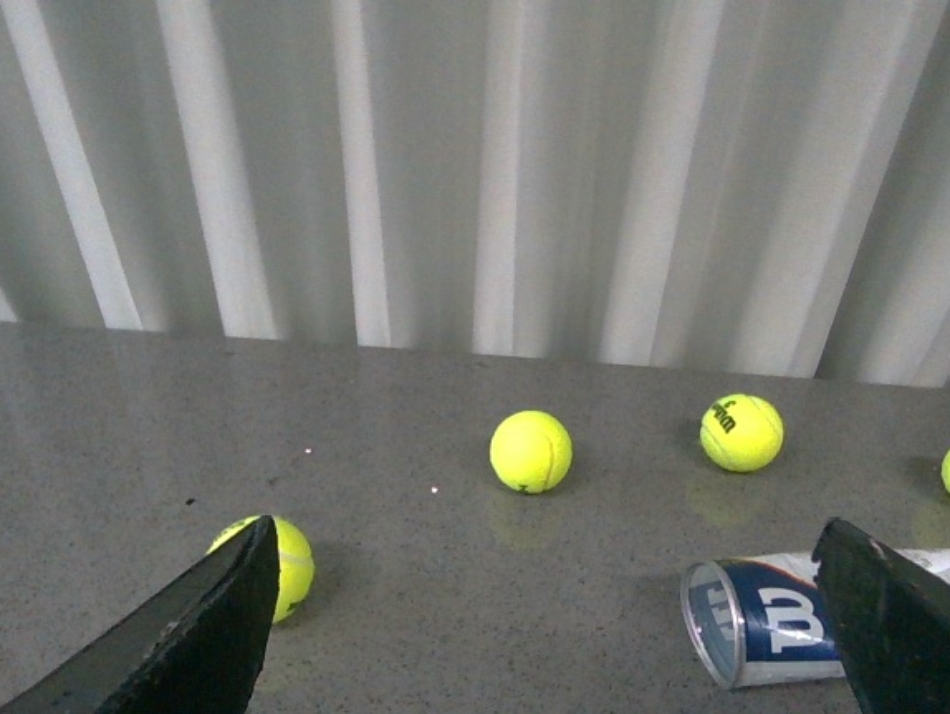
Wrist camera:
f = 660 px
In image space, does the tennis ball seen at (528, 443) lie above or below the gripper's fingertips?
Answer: Above.
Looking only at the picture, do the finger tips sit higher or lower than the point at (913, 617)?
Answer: Higher.
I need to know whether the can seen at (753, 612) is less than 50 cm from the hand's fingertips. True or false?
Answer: True.
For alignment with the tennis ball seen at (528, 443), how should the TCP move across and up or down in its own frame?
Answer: 2.8 cm to the right and 21.7 cm down.
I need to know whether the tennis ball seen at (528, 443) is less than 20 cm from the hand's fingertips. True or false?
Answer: False.
